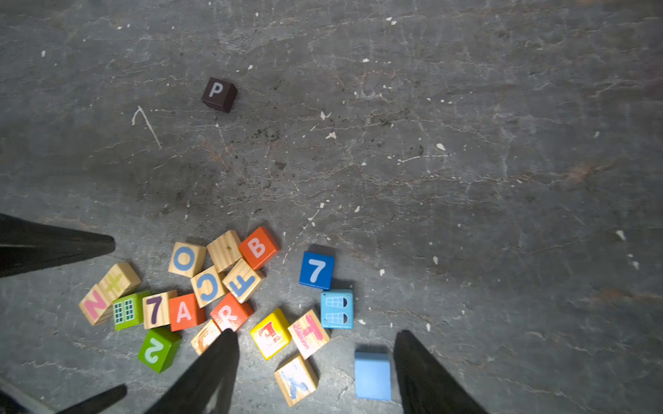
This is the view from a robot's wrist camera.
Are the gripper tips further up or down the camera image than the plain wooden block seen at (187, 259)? down
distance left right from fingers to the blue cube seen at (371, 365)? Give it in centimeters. 4 to the right
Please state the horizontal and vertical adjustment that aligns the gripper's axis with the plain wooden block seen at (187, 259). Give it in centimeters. 14 to the left, 7 down
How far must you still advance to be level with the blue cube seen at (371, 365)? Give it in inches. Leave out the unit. 2
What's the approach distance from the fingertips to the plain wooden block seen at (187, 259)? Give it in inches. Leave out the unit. 5
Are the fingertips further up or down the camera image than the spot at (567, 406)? up
